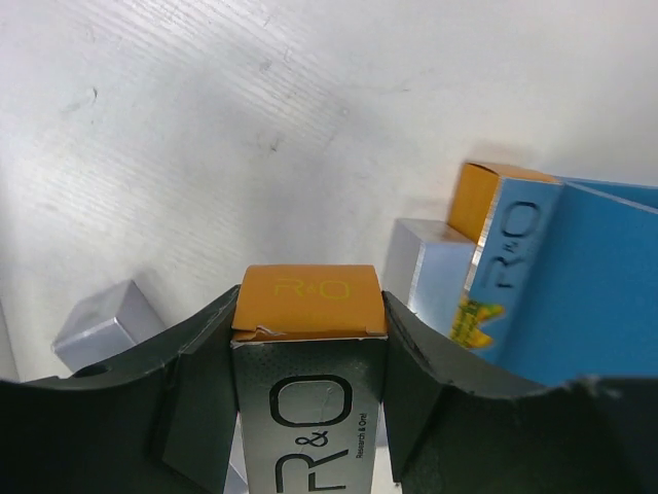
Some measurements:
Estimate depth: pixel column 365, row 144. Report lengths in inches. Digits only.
9.9
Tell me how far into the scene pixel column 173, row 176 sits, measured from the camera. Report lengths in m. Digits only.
0.232
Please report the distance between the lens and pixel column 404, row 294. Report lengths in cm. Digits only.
26.4
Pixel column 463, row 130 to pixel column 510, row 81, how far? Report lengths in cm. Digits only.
4.2
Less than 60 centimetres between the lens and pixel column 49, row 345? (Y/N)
Y
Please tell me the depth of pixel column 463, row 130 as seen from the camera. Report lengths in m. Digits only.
0.264
